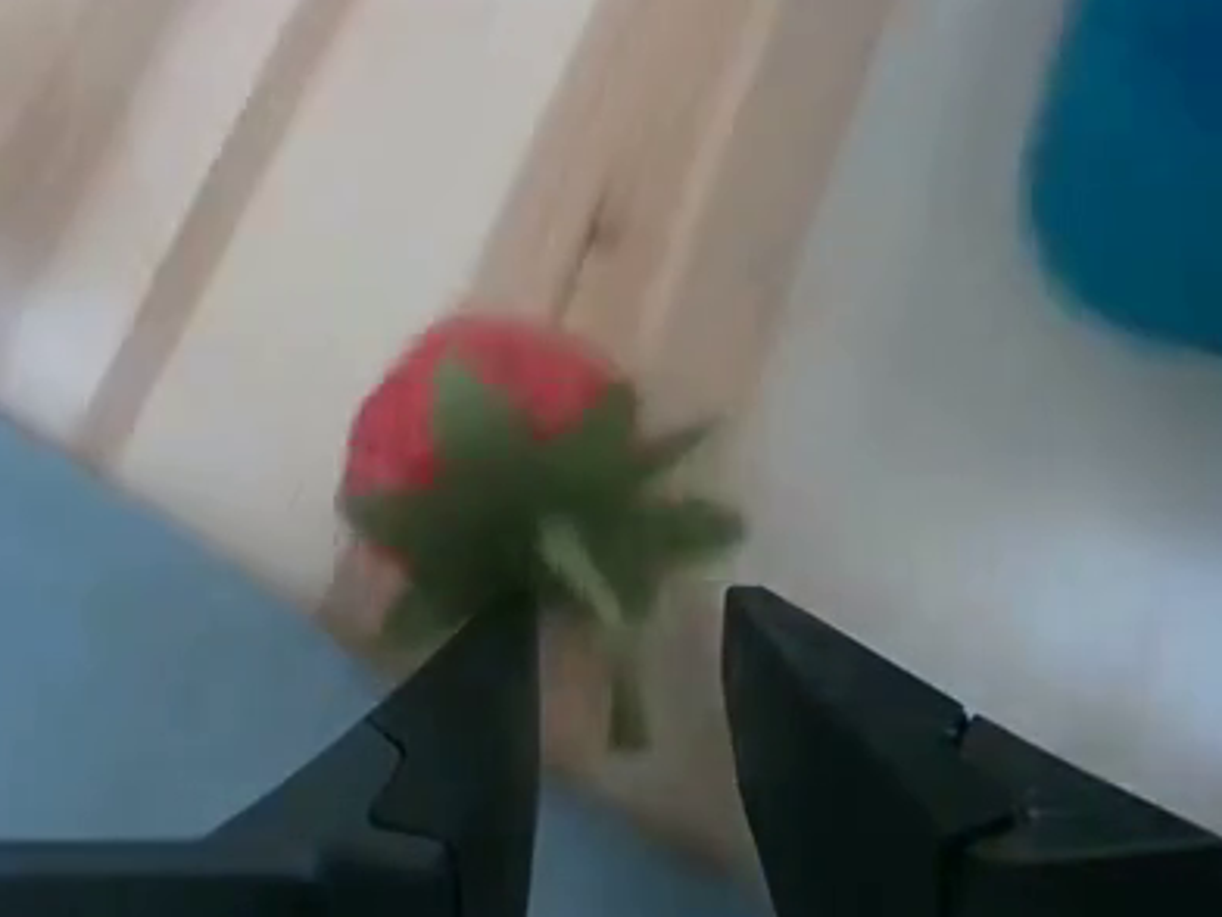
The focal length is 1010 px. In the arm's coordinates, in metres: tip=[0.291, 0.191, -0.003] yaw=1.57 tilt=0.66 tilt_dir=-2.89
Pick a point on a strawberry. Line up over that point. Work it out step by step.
Strawberry: pixel (484, 463)
Going straight down, the gripper lands at: (641, 629)
Gap right in the image ~ -0.017 m
Gap up in the image ~ 0.020 m
Image right, in the arm's axes = (cos(yaw), sin(yaw)) = (cos(1.57), sin(1.57)) = (0.001, 1.000)
Image up, in the arm's axes = (-sin(yaw), cos(yaw)) = (-1.000, 0.001)
Move = gap right * image right + gap up * image up = -0.017 * (0.001, 1.000) + 0.020 * (-1.000, 0.001) = (-0.020, -0.017) m
Target = tip + move = (0.291, 0.191) + (-0.020, -0.017) = (0.271, 0.174) m
Distance to move = sqrt((-0.020)**2 + (-0.017)**2) = 0.026 m
Already lined up (within 0.02 m)? 0.026 >= 0.02, so no
